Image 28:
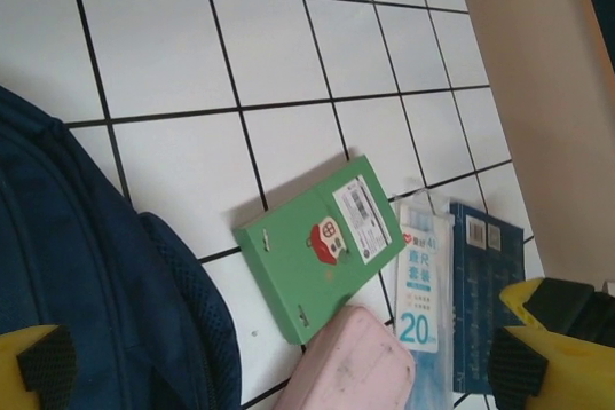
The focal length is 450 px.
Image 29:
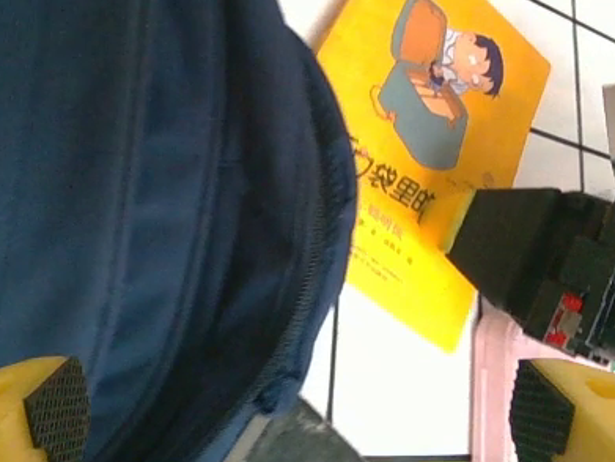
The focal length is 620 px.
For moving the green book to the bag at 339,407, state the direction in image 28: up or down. Down
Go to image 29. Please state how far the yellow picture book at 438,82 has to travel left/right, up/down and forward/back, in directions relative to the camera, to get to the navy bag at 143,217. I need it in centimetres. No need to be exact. Left by 13cm, then down by 6cm, then back by 15cm
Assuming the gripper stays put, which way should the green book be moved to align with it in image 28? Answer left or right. Left
